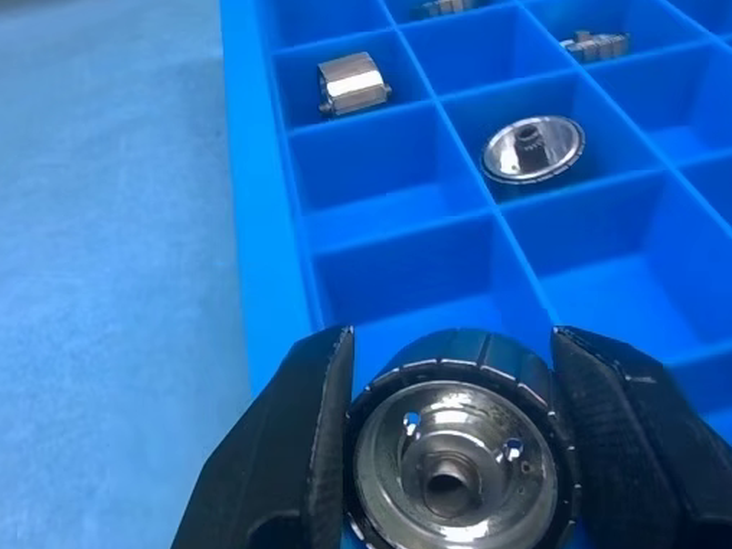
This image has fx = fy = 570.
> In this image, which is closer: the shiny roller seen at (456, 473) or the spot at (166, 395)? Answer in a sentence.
Comparing the shiny roller seen at (456, 473) with the spot at (166, 395), the nearer to the camera is the shiny roller seen at (456, 473).
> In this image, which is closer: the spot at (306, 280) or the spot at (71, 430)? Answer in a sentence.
Comparing the spot at (306, 280) with the spot at (71, 430), the nearer to the camera is the spot at (306, 280).
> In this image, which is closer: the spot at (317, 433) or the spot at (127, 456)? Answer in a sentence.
Comparing the spot at (317, 433) with the spot at (127, 456), the nearer to the camera is the spot at (317, 433).
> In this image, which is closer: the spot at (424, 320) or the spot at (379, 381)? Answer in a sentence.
Comparing the spot at (424, 320) with the spot at (379, 381), the nearer to the camera is the spot at (379, 381).
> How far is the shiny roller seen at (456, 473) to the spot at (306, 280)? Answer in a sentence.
distance from the shiny roller seen at (456, 473) to the spot at (306, 280) is roughly 6.3 centimetres
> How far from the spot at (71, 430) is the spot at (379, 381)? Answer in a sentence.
Going straight from the spot at (379, 381) to the spot at (71, 430) covers 12.2 centimetres.
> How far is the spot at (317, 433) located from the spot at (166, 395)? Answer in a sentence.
The estimated distance from the spot at (166, 395) to the spot at (317, 433) is 11.6 centimetres.
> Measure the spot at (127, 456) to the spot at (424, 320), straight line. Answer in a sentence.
Going straight from the spot at (127, 456) to the spot at (424, 320) covers 9.1 centimetres.
